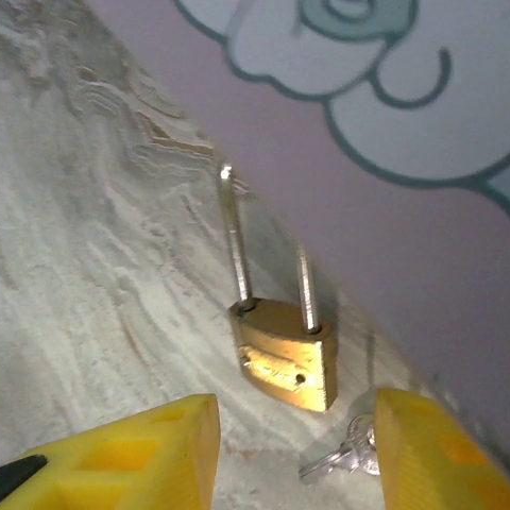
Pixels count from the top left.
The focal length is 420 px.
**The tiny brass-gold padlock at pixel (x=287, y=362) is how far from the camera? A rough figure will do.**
Roughly 11 cm

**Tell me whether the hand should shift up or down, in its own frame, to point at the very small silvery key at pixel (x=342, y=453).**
Down

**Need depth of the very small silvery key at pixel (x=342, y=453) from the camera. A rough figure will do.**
Roughly 12 cm

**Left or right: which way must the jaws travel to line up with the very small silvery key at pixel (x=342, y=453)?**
Right

